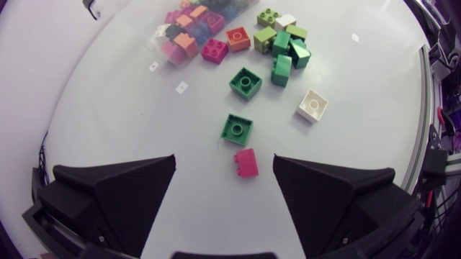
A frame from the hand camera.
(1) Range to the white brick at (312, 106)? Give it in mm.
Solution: 185
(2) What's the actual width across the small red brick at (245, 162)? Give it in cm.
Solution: 2.1
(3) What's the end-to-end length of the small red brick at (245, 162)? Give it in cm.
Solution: 3.2
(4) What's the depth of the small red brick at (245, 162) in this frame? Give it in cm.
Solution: 17.5
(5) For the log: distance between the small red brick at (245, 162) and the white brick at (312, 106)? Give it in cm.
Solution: 10.9
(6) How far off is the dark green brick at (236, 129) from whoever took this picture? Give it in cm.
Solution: 20.6
